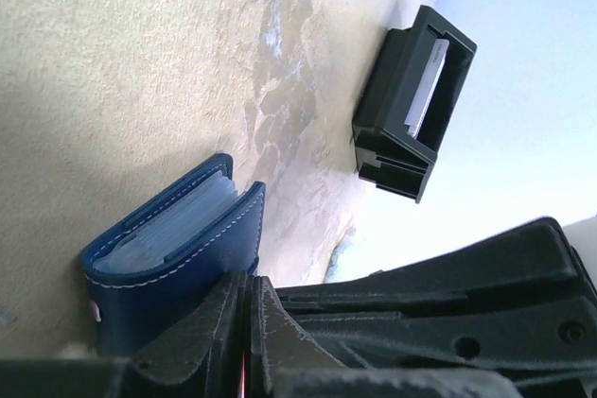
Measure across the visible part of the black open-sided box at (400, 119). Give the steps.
Actual size ≈ 18.3 cm
Edges: (376, 187), (439, 15)
Size in pixels = √((439 - 376)² + (187 - 15)²) = 183 px
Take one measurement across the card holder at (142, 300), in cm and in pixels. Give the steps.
Actual size ≈ 6.9 cm
Edges: (93, 308), (264, 193)
Size in pixels = √((264 - 93)² + (308 - 193)²) = 206 px
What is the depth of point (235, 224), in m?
0.136
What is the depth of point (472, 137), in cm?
69.0
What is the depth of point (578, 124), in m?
0.629
